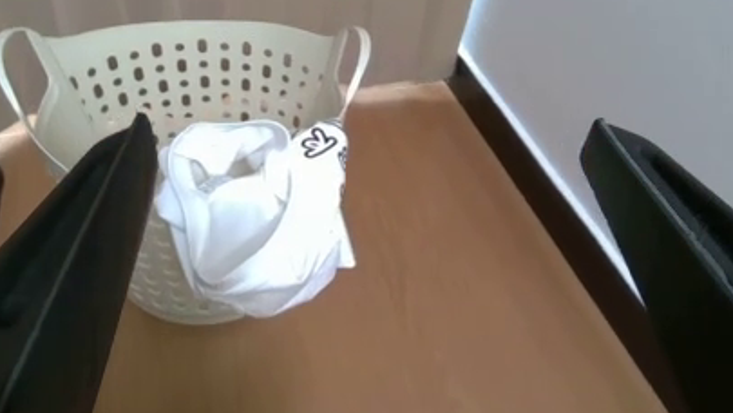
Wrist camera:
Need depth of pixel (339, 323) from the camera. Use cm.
91.0 centimetres
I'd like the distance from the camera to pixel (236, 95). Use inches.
37.6 inches
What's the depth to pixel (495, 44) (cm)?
114.7 centimetres
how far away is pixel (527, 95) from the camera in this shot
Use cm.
108.0 centimetres
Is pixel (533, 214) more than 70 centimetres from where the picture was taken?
yes
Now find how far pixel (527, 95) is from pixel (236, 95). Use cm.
52.2 centimetres
